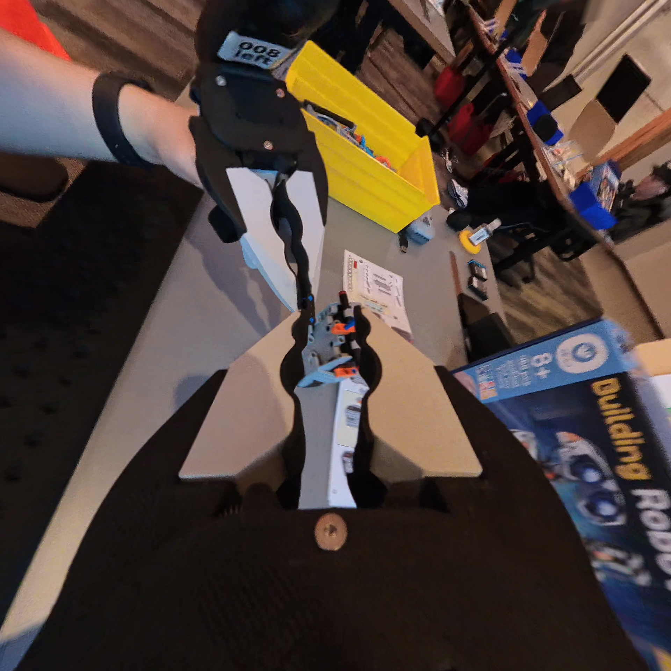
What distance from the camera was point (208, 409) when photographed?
79 mm

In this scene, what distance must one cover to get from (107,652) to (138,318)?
0.273 m

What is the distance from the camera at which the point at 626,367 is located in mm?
269

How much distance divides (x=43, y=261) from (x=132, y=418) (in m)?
0.148

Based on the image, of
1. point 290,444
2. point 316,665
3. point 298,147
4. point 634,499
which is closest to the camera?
point 316,665

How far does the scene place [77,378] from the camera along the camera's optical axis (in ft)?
0.706

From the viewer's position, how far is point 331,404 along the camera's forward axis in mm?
344

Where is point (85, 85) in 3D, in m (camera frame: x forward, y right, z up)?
(0.215, -0.191, 0.191)

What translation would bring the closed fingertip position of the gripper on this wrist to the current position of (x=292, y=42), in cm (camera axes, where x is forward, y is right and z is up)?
(0.4, -2.3, 15.0)

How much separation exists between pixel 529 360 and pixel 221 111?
0.396 meters

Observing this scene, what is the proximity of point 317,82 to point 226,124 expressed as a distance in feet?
1.550

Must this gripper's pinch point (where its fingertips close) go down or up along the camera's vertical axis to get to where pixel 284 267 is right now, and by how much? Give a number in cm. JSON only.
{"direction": "up", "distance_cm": 3.4}

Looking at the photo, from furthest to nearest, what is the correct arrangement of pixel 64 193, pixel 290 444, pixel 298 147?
pixel 64 193, pixel 298 147, pixel 290 444

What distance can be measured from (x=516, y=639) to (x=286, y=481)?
27.2 cm

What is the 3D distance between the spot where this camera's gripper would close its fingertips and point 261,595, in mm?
123

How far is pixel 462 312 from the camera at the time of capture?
593mm

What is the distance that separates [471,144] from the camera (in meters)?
3.278

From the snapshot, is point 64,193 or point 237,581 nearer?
point 237,581

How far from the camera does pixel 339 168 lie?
0.451 meters

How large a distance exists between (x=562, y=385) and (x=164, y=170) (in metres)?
0.511

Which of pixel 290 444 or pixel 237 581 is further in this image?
pixel 290 444

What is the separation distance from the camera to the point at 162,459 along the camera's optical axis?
0.066 m

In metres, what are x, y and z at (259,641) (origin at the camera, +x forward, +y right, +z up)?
(0.039, -0.011, -0.042)

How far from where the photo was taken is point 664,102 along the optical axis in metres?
4.122

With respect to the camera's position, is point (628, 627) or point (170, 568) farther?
point (628, 627)

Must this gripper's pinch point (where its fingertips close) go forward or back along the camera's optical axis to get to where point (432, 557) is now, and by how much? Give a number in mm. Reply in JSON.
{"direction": "back", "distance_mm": 106}

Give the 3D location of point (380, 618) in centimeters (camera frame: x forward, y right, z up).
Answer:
(4.1, 0.6, -4.1)
